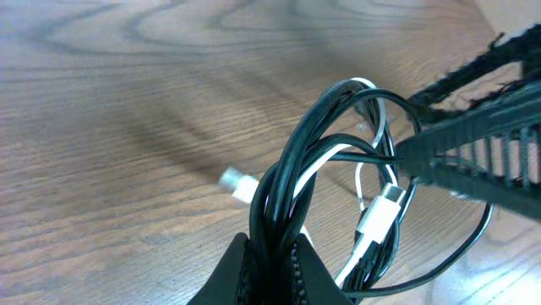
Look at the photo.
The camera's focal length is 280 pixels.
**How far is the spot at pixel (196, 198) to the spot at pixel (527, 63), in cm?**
27.8 centimetres

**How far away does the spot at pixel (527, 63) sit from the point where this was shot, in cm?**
14.1 centimetres

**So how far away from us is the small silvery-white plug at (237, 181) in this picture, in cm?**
31.5 centimetres

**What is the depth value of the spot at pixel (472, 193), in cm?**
10.5 centimetres

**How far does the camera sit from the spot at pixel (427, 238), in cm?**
39.1 centimetres

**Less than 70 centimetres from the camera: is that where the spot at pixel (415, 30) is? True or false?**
True

